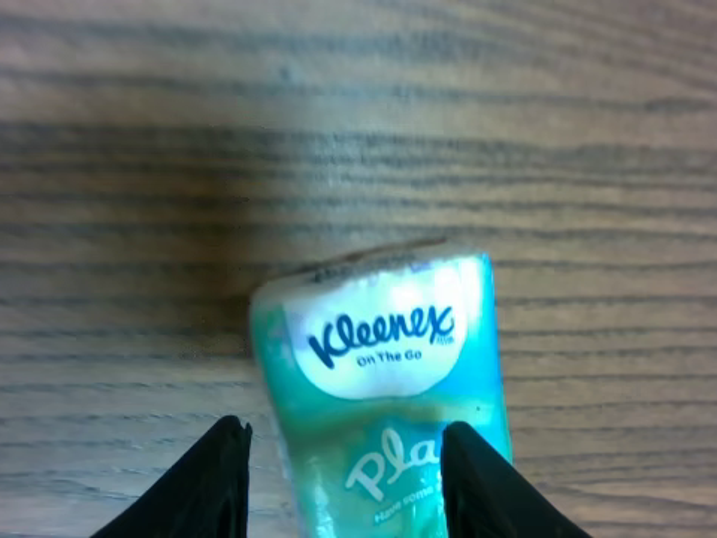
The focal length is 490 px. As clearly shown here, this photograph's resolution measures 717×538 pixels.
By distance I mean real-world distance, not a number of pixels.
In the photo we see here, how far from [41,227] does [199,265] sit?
0.111 ft

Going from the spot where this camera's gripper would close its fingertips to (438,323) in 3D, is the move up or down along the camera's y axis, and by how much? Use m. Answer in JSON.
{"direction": "up", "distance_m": 0.022}

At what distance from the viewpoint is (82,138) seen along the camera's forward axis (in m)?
0.103

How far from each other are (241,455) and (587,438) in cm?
10.9

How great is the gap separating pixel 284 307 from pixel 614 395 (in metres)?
0.105

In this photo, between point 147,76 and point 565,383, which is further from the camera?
point 565,383

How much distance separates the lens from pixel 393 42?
0.115 m

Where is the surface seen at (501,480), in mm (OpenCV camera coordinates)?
(20, 30, 69)

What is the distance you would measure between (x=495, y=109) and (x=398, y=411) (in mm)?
79

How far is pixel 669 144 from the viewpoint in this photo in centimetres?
13.6

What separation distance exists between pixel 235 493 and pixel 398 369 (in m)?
0.043

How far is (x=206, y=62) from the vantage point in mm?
106

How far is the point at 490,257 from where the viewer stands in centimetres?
12.9

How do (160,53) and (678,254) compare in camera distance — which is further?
(678,254)

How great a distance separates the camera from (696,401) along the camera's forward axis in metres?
0.154

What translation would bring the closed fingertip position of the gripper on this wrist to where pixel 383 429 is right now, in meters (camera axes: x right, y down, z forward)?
(0.006, 0.002, 0.017)

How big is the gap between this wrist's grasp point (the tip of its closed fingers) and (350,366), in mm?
20

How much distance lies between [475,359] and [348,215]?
0.156ft

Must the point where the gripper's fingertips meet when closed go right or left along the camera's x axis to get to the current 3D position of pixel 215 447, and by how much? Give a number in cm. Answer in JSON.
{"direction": "left", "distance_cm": 2.3}

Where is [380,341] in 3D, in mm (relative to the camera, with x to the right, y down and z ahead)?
(5, 17, 111)

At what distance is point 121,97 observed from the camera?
104 millimetres

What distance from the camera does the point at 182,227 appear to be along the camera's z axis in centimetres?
11.1

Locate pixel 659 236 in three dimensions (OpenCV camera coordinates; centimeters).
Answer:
(8.8, -0.9, 14.1)

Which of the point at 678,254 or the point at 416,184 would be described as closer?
the point at 416,184

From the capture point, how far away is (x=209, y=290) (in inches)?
4.51
